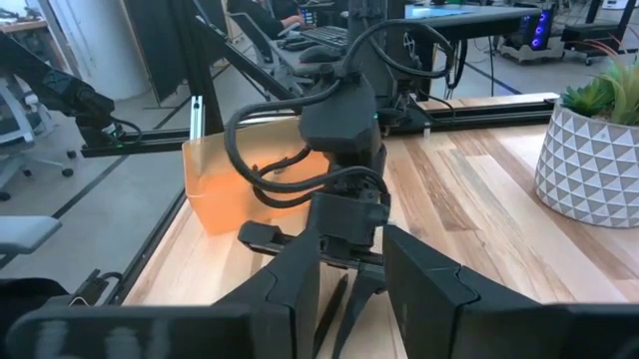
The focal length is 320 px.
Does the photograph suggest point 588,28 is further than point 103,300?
Yes

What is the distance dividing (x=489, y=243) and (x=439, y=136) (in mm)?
295

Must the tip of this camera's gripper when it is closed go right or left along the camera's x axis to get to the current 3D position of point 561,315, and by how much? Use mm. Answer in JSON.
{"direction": "right", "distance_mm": 17}

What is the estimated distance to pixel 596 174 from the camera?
1.146 ft

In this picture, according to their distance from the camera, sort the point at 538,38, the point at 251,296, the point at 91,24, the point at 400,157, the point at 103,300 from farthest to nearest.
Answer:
1. the point at 538,38
2. the point at 91,24
3. the point at 400,157
4. the point at 103,300
5. the point at 251,296

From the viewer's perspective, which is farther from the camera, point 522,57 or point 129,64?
point 522,57

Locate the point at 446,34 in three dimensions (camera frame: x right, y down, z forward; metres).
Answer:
(0.372, -0.433, 0.949)

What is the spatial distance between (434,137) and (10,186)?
124.63 inches

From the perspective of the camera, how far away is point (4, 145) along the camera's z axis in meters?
2.387

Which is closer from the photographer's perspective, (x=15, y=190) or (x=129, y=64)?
(x=15, y=190)

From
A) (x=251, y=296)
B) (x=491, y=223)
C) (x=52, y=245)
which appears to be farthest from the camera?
(x=52, y=245)

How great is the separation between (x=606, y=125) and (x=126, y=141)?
0.782 m

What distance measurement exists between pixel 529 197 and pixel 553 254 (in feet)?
0.355

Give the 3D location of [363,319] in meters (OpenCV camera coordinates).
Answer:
(0.040, 0.128, 0.299)

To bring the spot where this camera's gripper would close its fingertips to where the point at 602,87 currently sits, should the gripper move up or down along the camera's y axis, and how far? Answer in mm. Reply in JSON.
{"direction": "up", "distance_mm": 120}

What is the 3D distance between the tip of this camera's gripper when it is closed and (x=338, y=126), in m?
0.154

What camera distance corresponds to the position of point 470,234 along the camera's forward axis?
1.254 feet

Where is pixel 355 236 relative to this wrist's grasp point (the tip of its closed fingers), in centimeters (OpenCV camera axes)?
(1.7, 2.4, 14.0)

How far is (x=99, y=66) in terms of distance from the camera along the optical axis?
139.26 inches

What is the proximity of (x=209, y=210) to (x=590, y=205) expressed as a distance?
1.464 ft

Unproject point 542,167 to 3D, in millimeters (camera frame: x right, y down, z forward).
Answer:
(285, -18, 413)

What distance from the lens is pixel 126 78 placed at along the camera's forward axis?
3695mm

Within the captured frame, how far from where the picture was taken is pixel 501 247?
1.179 ft

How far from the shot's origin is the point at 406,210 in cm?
43.1

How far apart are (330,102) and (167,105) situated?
3924 millimetres

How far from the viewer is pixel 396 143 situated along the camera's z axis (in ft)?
1.969

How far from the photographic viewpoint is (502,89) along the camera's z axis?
10.504 ft
